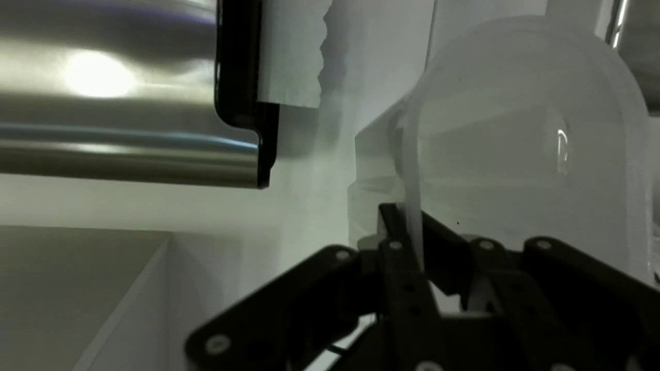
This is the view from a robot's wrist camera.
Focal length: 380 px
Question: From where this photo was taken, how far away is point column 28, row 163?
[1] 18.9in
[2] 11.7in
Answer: 2

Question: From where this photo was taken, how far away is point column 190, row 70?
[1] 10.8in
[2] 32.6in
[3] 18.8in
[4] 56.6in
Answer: 1

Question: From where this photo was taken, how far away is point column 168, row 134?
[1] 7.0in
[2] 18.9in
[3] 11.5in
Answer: 3

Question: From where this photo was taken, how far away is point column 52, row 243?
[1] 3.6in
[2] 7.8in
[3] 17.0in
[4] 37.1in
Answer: 3

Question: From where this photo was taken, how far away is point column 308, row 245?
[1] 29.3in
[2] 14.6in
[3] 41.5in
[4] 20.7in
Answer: 4

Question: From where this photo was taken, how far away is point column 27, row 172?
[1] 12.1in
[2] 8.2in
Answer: 1

